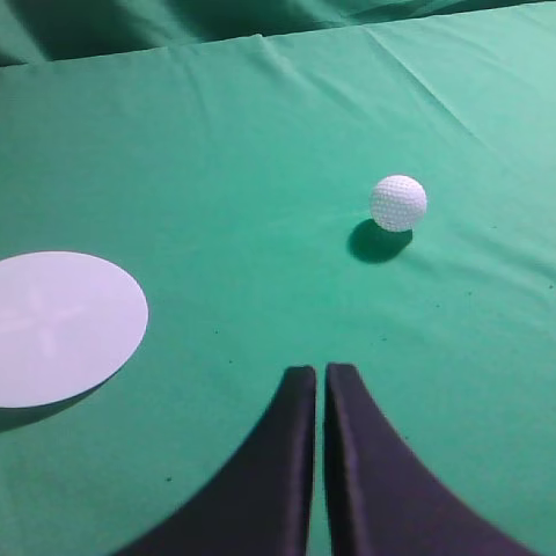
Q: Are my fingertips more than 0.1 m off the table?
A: yes
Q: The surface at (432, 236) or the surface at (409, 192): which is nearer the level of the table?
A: the surface at (432, 236)
